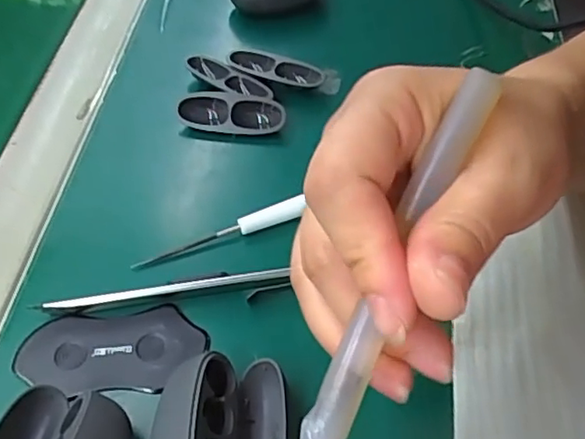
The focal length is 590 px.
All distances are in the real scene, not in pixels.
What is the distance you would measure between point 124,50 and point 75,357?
0.220m

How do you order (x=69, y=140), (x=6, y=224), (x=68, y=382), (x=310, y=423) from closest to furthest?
1. (x=310, y=423)
2. (x=68, y=382)
3. (x=6, y=224)
4. (x=69, y=140)

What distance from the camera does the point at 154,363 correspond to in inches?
10.38

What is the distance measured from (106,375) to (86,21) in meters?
0.267

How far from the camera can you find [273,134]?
0.351 meters

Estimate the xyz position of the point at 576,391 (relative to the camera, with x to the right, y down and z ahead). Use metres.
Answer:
(0.126, 0.076, 0.257)

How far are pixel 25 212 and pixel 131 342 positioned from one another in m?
0.100

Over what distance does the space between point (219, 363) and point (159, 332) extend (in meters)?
0.045

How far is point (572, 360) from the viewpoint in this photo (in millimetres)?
265

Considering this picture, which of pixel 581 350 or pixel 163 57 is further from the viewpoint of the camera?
pixel 163 57

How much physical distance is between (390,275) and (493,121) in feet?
0.186

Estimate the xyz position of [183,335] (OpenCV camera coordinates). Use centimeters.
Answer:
(-5.0, 5.4, 27.2)

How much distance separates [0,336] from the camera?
0.272 m

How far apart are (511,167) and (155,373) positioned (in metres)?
0.176

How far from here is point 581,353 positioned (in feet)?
0.878

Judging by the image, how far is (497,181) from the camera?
0.161m

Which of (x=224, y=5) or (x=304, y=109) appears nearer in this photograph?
(x=304, y=109)

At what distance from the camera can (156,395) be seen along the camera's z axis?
0.258m

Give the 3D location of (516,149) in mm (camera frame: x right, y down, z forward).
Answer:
(64, -20, 168)

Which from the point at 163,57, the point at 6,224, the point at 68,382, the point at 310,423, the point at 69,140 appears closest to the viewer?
the point at 310,423

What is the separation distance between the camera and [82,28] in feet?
1.356

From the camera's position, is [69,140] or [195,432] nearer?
[195,432]

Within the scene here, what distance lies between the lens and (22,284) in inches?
11.39
